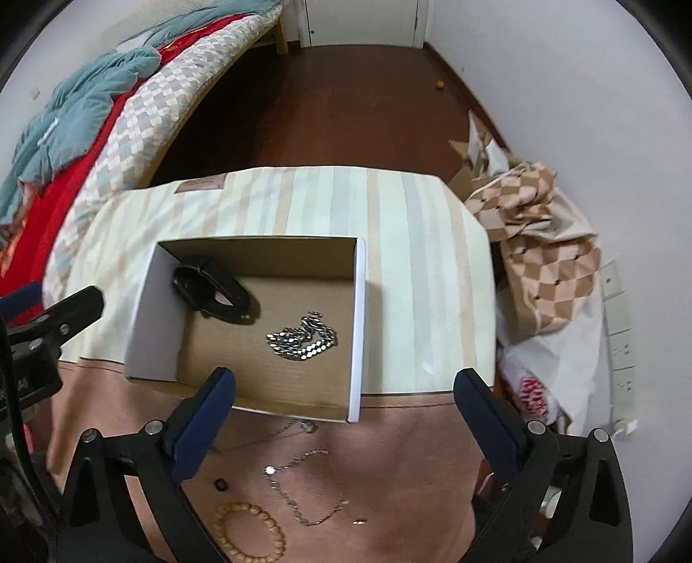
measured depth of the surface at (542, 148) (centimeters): 61.2
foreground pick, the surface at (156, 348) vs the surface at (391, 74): surface at (156, 348)
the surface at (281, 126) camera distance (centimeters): 97.6
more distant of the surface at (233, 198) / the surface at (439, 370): surface at (233, 198)
